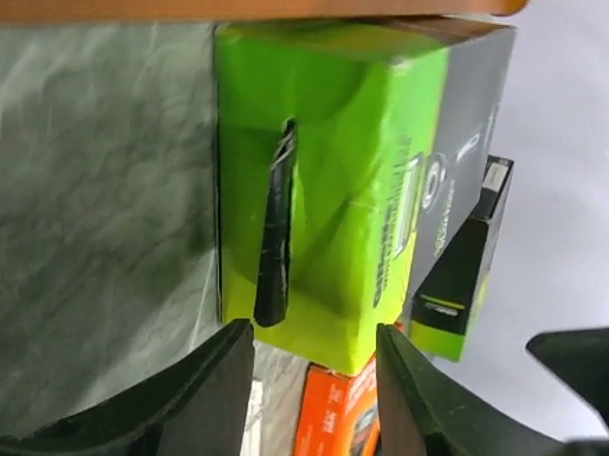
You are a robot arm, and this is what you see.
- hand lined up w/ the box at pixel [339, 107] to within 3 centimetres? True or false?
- False.
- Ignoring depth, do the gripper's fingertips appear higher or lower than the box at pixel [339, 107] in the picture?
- Lower.
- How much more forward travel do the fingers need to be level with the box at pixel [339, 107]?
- 3.5 centimetres.
